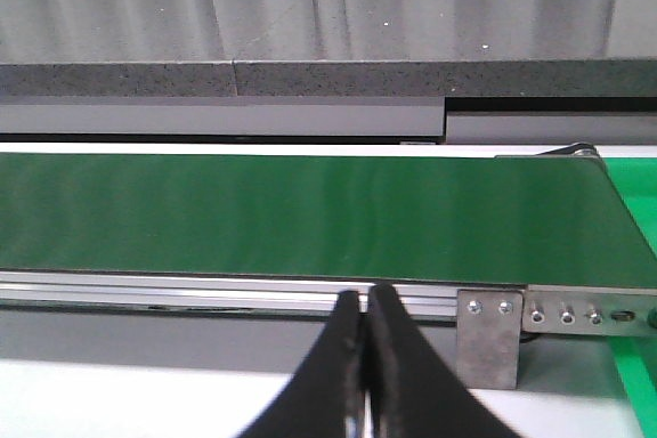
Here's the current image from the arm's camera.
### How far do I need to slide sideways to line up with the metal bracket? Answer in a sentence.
It's 6.2 centimetres right.

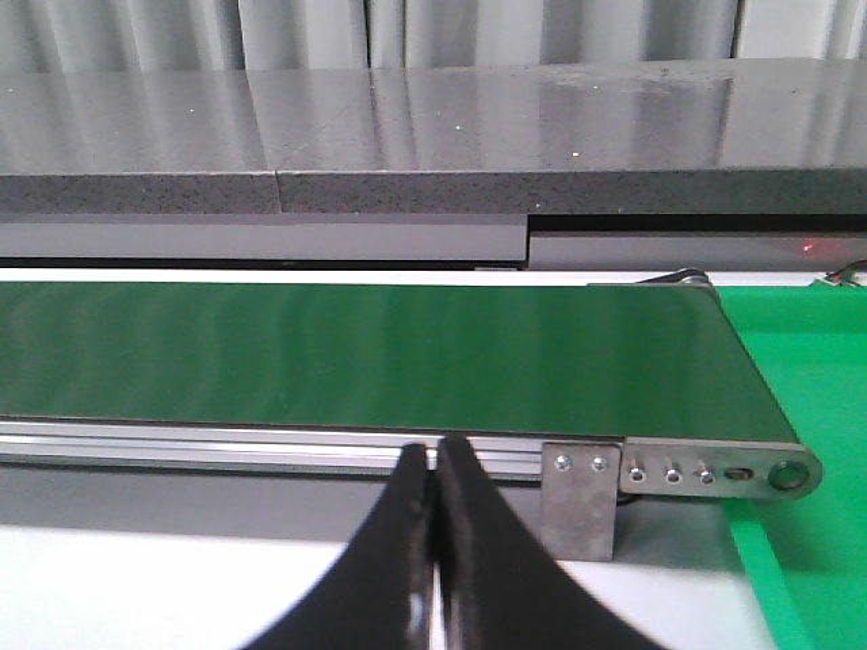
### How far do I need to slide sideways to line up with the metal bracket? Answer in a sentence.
It's 6.2 centimetres right.

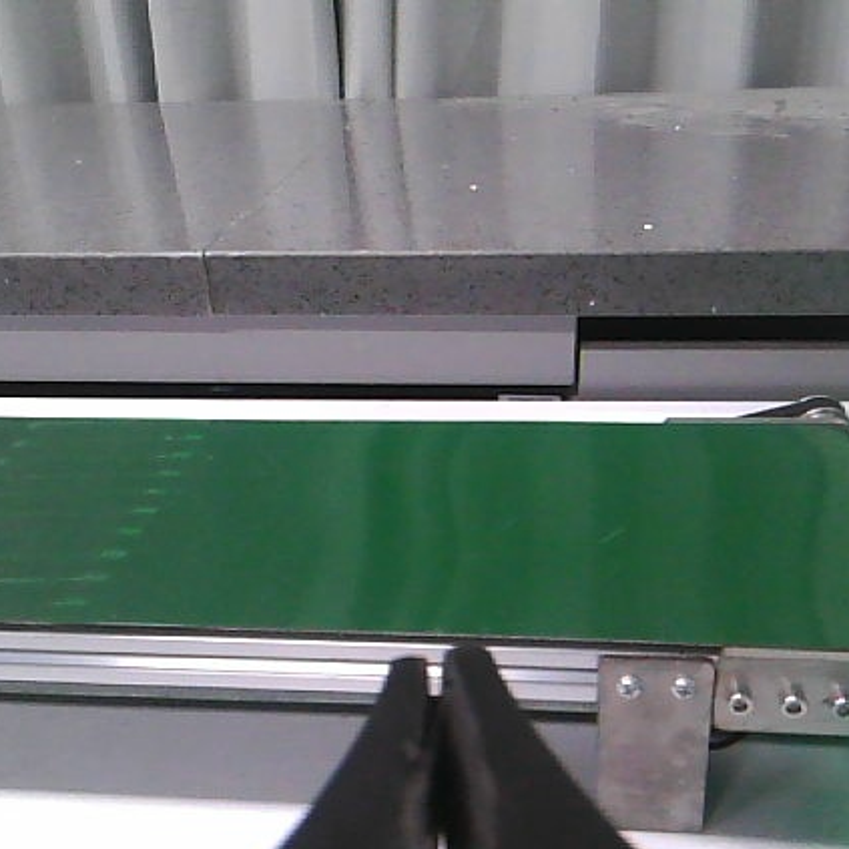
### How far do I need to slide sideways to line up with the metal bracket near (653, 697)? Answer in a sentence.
It's 6.2 centimetres right.

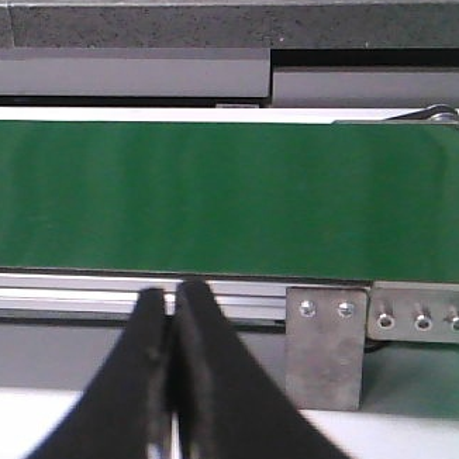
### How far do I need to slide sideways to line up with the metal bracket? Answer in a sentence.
It's 6.3 centimetres right.

